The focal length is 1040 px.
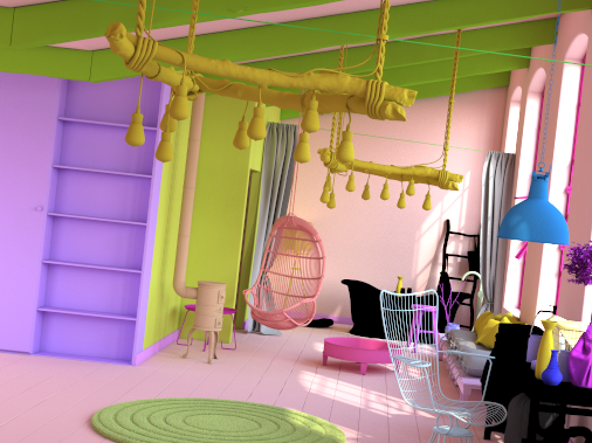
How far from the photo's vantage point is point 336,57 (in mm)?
11412

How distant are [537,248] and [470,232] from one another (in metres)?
4.53

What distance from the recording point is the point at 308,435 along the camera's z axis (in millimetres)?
7866

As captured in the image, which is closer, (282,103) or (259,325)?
(282,103)

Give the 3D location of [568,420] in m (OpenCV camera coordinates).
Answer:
(2.25, 1.65, 8.44)

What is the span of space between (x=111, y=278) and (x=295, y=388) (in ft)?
7.21

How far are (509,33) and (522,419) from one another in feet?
16.5

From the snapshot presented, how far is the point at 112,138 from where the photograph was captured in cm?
1061

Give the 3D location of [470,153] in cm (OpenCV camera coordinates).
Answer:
(264, -103, 1549)

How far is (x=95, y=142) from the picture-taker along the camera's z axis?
34.8ft

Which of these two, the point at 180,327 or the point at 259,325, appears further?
the point at 259,325

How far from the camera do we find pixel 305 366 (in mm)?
11374

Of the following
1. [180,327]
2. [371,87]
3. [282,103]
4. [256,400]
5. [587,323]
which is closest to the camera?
[371,87]

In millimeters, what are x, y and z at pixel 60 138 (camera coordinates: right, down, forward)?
(-2323, -825, 10584)

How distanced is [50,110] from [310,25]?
9.12 feet

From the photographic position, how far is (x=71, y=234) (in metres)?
10.7

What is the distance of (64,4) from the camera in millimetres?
7512

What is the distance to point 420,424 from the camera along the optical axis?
884 centimetres

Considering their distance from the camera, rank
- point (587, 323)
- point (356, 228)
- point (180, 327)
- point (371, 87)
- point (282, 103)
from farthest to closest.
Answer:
point (356, 228)
point (180, 327)
point (587, 323)
point (282, 103)
point (371, 87)

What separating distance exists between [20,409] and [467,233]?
8866 mm

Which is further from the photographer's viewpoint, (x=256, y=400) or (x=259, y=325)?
(x=259, y=325)

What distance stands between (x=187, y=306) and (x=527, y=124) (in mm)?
4898

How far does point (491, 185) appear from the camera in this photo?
1357 cm
